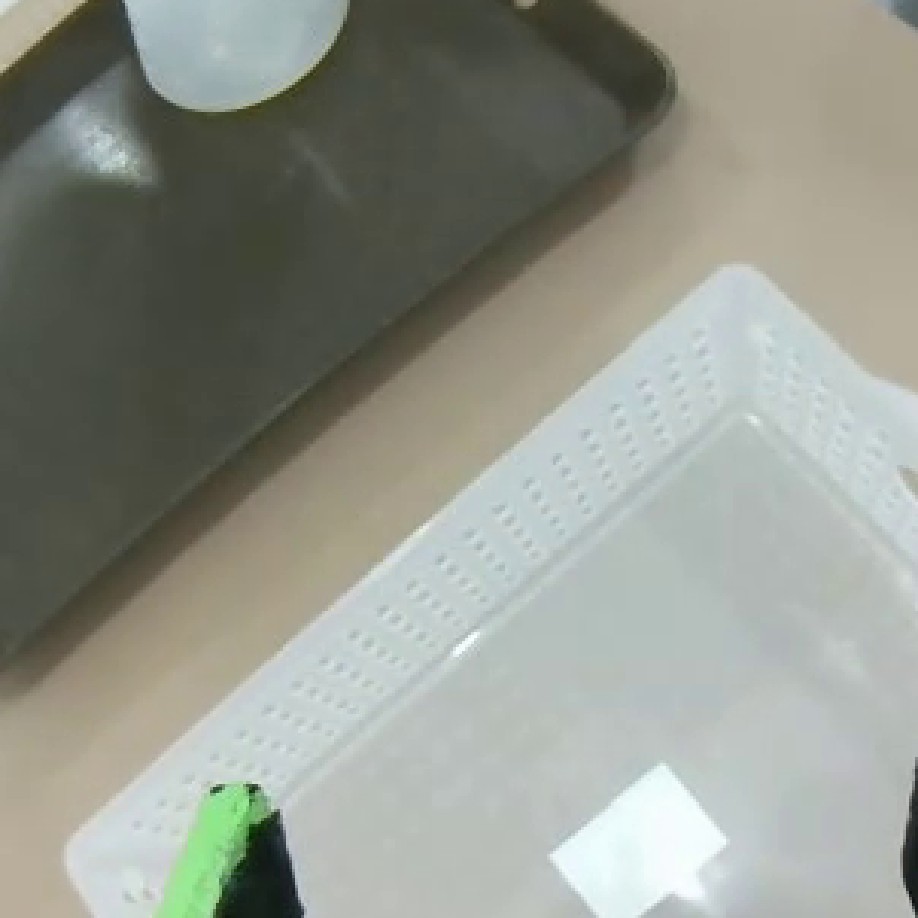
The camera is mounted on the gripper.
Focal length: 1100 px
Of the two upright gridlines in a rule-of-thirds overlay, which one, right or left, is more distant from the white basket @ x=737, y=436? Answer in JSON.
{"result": "left"}

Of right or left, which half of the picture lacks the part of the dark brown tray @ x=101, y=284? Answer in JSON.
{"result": "right"}

